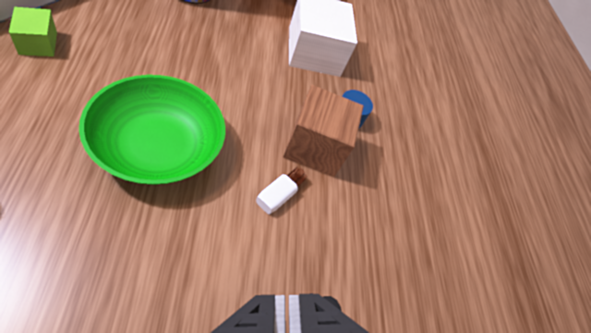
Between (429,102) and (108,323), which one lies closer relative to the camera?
(108,323)

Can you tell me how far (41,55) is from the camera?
1.016ft

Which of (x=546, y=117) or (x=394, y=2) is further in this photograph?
(x=394, y=2)

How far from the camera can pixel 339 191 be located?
316 millimetres

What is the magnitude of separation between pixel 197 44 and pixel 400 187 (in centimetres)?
23.5

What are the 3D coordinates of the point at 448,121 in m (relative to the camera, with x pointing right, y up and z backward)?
(0.164, 0.048, -0.404)

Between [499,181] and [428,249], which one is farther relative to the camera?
[499,181]

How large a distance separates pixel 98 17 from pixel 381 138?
11.41 inches

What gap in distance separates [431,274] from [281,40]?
27.3 cm

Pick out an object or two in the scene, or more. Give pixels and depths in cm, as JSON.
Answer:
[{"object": "bowl", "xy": [151, 129], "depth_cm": 29.6}, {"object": "cube", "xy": [324, 131], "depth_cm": 28.4}, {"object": "block", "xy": [33, 31], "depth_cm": 29.3}, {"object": "plug", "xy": [281, 191], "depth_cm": 28.8}]

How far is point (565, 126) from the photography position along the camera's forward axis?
459 mm

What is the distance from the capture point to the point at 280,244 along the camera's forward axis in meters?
0.28

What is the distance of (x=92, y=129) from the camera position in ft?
0.88

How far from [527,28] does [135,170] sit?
1.966 feet

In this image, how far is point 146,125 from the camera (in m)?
0.30

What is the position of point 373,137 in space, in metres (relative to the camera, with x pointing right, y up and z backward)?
(0.075, 0.028, -0.361)

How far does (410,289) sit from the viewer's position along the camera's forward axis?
0.28 m

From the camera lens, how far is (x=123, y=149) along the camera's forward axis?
0.917 ft
